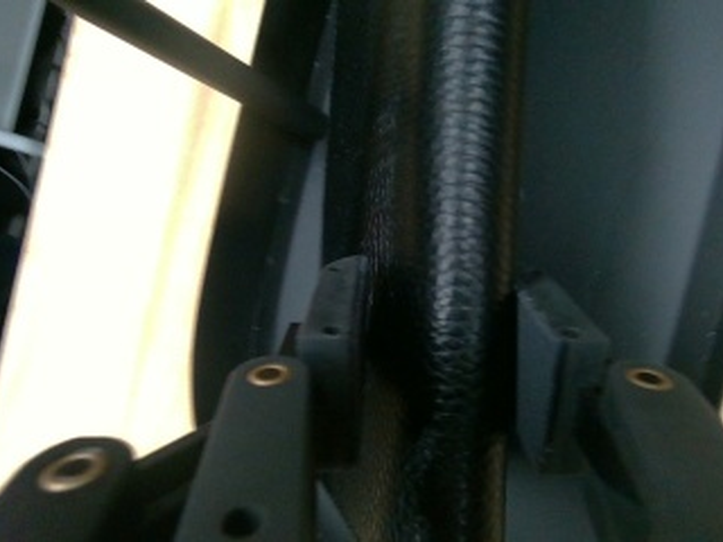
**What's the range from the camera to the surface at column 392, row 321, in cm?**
Estimated at 10 centimeters.

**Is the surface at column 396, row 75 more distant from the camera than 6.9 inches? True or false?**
False.

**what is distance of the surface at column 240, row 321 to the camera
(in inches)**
Looks like 7 inches.

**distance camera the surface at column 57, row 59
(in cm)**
It's about 152 centimeters away.

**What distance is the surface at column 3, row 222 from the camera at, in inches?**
60 inches, roughly.

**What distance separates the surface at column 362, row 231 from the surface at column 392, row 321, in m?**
roughly 0.03 meters

